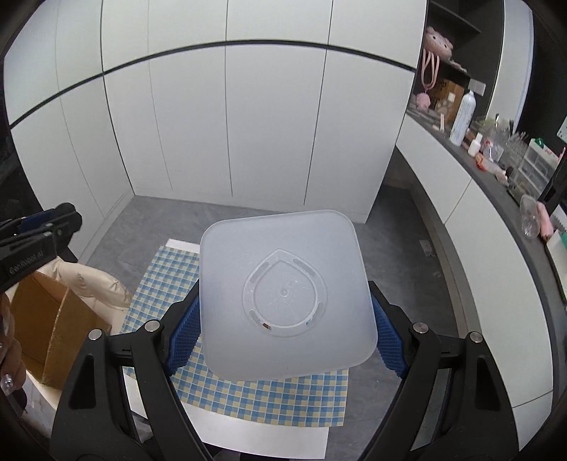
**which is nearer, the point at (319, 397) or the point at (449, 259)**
point at (319, 397)

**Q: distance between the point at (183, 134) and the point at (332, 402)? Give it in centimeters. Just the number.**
139.0

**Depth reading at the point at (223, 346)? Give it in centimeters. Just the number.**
8.3

